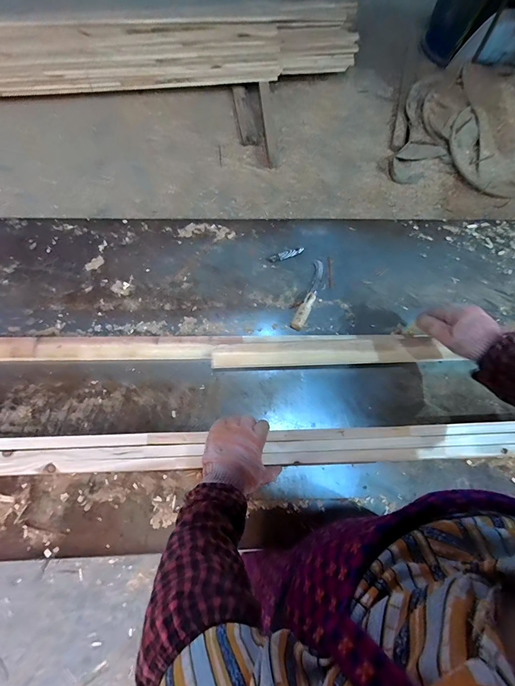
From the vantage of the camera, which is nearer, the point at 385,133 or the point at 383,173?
the point at 383,173

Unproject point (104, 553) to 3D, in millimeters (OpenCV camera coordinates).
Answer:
(-247, 339, 517)

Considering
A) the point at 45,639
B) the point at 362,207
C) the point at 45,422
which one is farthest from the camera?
the point at 362,207

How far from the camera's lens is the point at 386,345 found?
60.7 cm

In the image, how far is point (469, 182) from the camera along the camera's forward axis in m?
1.607

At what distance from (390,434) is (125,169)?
2207 millimetres

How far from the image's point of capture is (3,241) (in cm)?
72.8

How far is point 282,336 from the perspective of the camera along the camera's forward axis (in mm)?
666

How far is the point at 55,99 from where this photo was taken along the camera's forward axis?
2.106 meters

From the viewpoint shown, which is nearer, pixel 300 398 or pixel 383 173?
pixel 300 398

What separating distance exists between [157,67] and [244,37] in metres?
0.620

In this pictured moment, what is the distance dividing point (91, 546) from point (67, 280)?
1.708ft

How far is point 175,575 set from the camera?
30.2 cm

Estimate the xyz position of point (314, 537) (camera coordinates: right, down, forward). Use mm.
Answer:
(75, 255, 422)

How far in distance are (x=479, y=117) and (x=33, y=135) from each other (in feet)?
8.524

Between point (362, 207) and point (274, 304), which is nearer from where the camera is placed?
point (274, 304)

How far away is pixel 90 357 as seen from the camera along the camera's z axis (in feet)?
2.032

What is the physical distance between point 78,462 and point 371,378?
536 millimetres

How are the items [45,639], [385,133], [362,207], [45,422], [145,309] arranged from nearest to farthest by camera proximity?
1. [45,422]
2. [145,309]
3. [45,639]
4. [362,207]
5. [385,133]

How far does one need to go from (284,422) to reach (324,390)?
9.8cm

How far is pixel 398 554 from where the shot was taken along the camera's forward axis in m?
0.228

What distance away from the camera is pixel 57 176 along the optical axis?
1.923m

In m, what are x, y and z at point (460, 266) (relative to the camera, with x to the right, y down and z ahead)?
(0.458, -0.174, 0.724)
